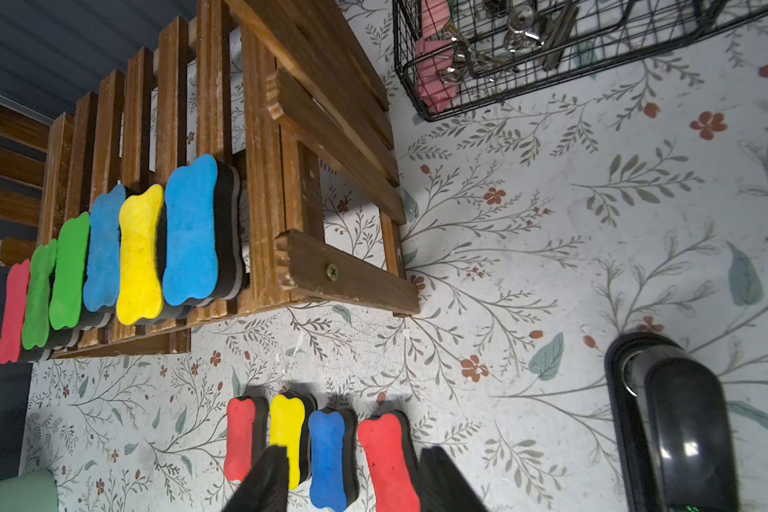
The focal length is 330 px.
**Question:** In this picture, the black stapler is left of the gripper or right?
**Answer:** right

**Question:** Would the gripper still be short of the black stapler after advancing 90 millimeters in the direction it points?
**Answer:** Nope.

